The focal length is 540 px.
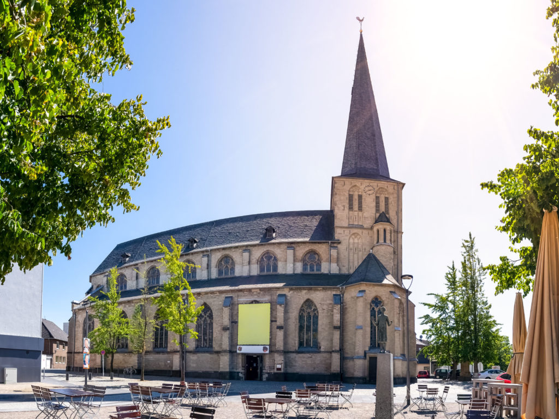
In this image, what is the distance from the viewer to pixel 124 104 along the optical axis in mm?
10359

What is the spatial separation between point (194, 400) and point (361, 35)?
41986 millimetres

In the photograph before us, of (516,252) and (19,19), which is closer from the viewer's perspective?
(19,19)

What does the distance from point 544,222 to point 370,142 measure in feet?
131

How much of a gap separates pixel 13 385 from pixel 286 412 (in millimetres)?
19364

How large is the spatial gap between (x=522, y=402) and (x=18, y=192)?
369 inches

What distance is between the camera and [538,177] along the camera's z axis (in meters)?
11.3

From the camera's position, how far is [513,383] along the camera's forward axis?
19.5 m

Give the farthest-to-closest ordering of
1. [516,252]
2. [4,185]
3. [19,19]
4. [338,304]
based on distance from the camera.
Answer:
[338,304] → [516,252] → [4,185] → [19,19]

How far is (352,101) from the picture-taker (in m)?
51.1

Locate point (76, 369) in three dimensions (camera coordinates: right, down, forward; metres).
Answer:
(-21.88, 17.18, 57.72)

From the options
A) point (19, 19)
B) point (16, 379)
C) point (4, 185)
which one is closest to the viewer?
point (19, 19)

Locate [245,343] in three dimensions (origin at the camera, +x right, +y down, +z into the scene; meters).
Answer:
(-2.79, 10.94, 43.78)

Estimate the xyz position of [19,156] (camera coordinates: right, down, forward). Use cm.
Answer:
(-363, -75, 751)

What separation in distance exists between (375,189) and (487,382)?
27544mm

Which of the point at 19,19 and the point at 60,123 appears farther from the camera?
the point at 60,123

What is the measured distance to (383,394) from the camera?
15672 mm

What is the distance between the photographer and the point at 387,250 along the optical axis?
45656mm

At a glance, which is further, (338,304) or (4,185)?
(338,304)

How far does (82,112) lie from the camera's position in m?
9.60

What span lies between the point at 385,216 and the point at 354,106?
37.3ft

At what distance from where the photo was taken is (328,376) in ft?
135

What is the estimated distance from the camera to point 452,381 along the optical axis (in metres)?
48.6
